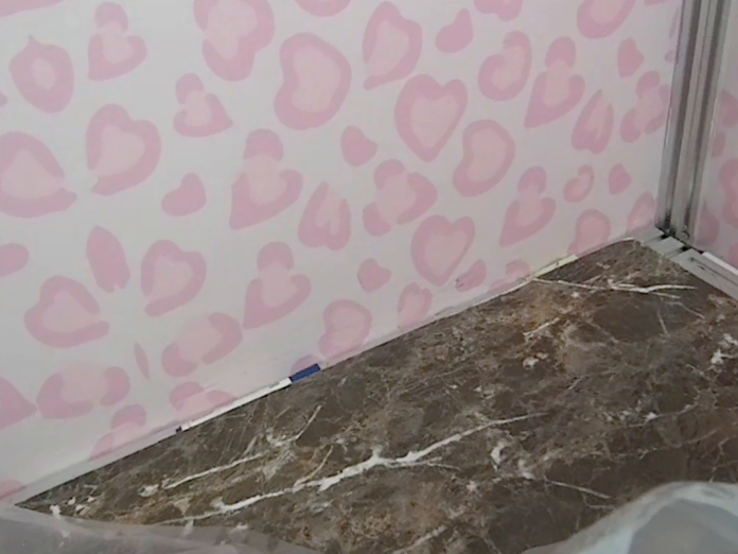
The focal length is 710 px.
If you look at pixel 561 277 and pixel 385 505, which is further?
pixel 561 277

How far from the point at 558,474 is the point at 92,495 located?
37.5 centimetres

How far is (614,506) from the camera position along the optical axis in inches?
20.29

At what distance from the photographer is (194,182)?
1.888 feet

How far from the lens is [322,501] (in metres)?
0.549

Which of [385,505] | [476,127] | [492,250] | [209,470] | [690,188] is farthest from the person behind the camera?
[690,188]

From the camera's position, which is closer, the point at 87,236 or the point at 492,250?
the point at 87,236

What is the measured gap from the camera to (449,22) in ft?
2.018

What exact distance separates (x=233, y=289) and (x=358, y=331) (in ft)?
0.465

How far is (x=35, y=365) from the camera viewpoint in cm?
58.0

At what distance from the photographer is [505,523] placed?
0.514m

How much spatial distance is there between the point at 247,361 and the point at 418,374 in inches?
6.32

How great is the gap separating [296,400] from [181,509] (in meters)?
0.136

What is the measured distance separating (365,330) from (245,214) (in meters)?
0.178

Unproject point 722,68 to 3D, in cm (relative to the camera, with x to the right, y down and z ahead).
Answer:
(35.8, -19.8, 73.3)

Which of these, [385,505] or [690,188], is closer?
[385,505]

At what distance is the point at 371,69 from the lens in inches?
23.73

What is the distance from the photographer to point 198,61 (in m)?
0.539

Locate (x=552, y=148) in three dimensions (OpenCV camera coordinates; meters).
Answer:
(0.183, -0.121, 0.721)

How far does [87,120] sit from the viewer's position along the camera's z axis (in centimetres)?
52.1

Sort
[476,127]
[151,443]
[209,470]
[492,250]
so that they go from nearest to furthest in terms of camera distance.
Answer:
[209,470]
[151,443]
[476,127]
[492,250]

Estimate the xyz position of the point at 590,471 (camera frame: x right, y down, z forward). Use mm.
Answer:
(167, 139, 543)

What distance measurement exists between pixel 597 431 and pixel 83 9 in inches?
19.10
